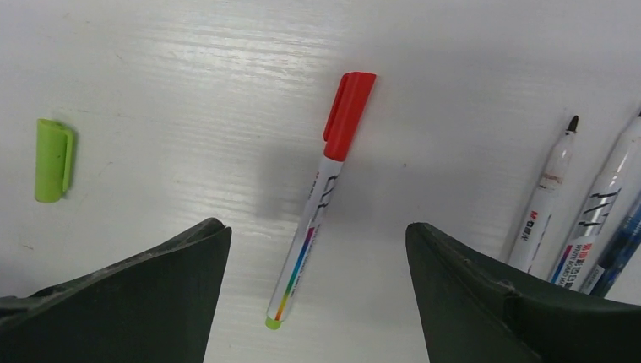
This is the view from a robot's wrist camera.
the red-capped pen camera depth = 17.8 centimeters
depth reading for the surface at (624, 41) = 15.6 centimeters
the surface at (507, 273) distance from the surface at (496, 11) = 12.2 centimeters
